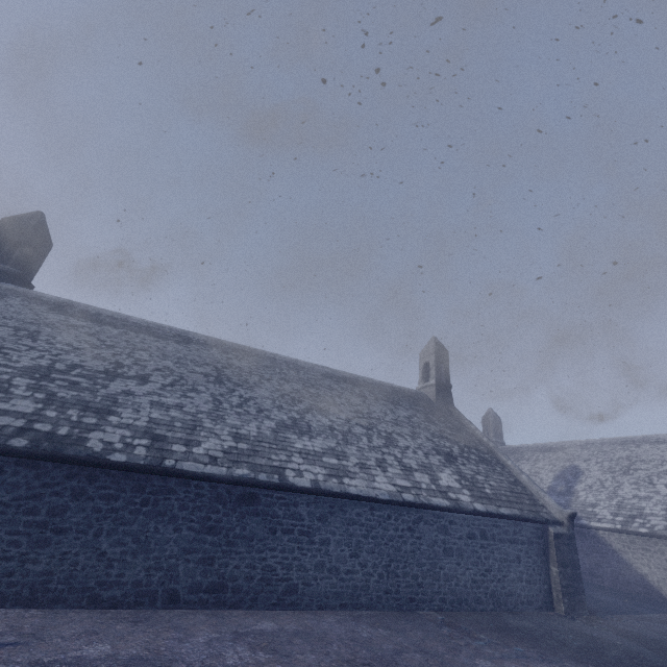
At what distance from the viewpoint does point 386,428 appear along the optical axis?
48.0ft

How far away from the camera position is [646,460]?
71.3ft

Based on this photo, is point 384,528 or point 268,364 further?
point 268,364

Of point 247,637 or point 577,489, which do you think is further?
point 577,489

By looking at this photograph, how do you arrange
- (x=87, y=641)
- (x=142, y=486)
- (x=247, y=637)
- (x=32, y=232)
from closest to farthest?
(x=87, y=641), (x=247, y=637), (x=142, y=486), (x=32, y=232)

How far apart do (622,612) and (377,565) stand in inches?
438

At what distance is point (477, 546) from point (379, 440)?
475cm

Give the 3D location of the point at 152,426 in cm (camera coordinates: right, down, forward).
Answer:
(-517, 267, 953)

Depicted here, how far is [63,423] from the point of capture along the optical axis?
848 cm

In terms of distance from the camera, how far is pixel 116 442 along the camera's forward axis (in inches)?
337

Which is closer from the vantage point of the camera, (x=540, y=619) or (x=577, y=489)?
(x=540, y=619)

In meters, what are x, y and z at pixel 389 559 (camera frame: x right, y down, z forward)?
(1.68, 6.78, 10.02)

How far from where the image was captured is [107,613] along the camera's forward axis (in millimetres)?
7016

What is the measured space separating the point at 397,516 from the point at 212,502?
5.72 m

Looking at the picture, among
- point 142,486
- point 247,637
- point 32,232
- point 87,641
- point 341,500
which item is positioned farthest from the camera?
point 32,232

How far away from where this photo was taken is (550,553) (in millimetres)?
12352

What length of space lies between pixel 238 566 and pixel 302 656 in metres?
2.83

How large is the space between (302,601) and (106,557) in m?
4.89

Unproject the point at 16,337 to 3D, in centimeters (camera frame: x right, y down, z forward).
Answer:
(-1067, 12, 1121)

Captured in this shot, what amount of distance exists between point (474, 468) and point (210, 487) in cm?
1103

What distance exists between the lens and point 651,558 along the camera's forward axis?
16922 mm

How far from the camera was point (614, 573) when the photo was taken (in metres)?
18.1

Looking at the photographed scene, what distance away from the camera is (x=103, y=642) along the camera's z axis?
5.85 m
